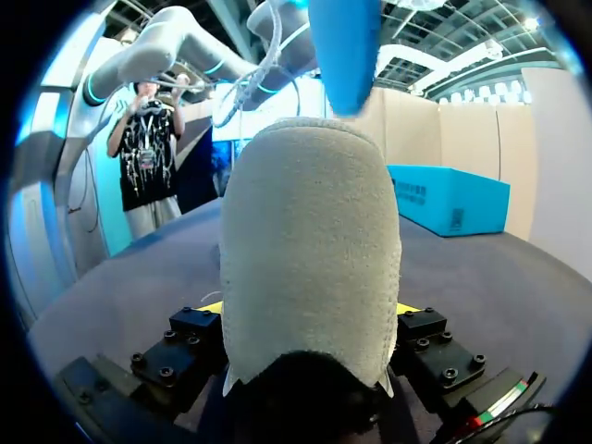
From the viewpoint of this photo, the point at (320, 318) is 2in away.
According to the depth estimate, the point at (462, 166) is 63in from the camera.
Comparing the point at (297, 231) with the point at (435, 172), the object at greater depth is the point at (435, 172).
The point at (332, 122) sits 3in from the camera.
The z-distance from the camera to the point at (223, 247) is 3in.
